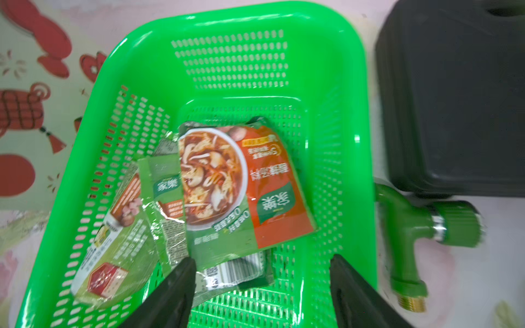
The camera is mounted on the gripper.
Query: Can you see if the green tap fitting at (411, 227) is left of the fingertips?
Result: no
Query: Can you see if the black case at (454, 99) is left of the fingertips?
Result: no
Query: What up/down adjustment of the end effector, in its own frame, centers it on the black case at (454, 99)? (Unit: metres)
Result: up: 0.062 m
Query: What forward distance along the gripper's axis separates the fingertips from the green tap fitting at (411, 227)? (Unit: metres)
Result: 0.068 m
Query: How far forward until the jaws are level with the black case at (454, 99)? (Unit: metres)
Result: 0.097 m
